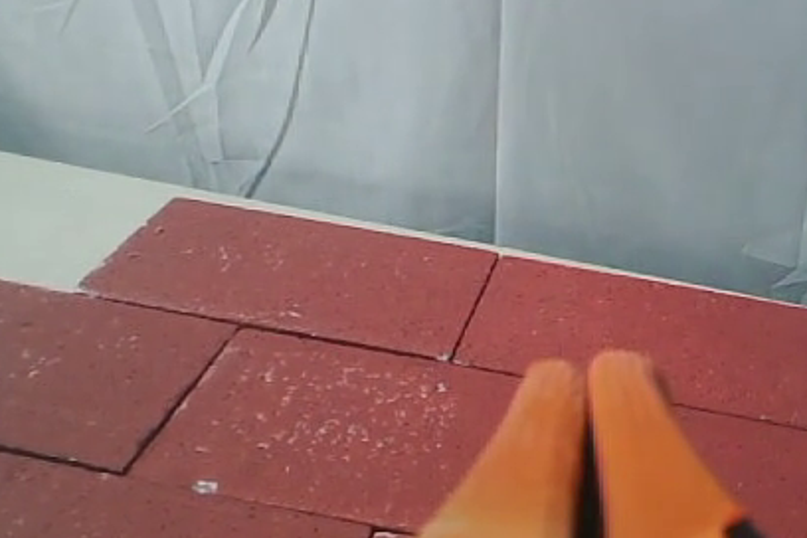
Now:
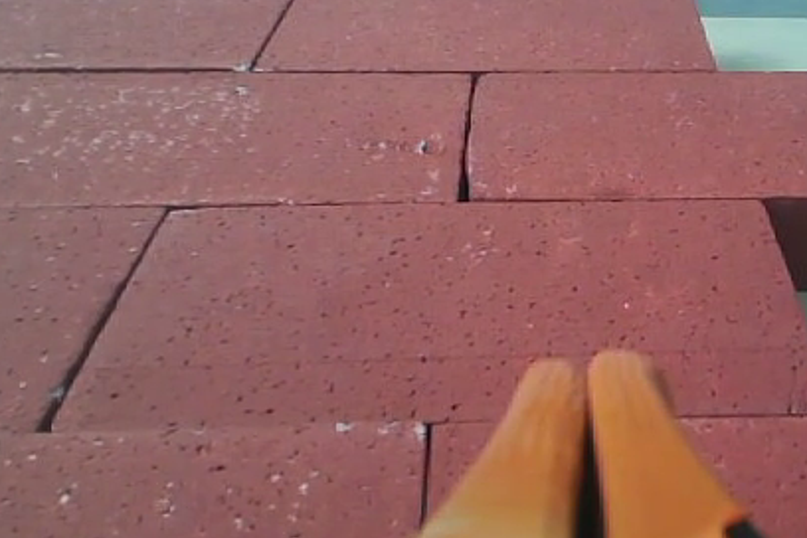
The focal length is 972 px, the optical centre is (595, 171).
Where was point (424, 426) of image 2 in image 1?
out of view
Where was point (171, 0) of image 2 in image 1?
[391, 258]
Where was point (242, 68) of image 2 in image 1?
[443, 357]
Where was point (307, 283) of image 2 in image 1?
out of view
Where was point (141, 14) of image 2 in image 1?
[366, 273]
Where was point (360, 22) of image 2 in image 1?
[546, 313]
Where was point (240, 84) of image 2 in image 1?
[440, 378]
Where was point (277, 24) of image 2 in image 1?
[476, 303]
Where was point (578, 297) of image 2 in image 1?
out of view
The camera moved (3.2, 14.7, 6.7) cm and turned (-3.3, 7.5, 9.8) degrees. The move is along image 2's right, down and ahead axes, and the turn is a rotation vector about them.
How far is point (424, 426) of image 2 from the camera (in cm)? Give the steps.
In image 1: out of view, so can't triangulate
Estimated depth ≈ 29.0 cm
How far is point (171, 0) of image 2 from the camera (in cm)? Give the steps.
In image 1: (391, 258)
Lens distortion: small
Corrected for the turn = (391, 258) rotated by (3.3, -7.5, -9.8) degrees = (269, 250)
Parallax in y = 250 - 0 = 250 px
Pixels from centre = 250 - 171 = 79 px
Depth = (focal length × move down - pixels from centre × move ahead) / parallax = (972 × 14.7 - 79 × 6.7) / 250 = (14288.4 - 529.3) / 250 = 13759.1 / 250 = 55.0 cm
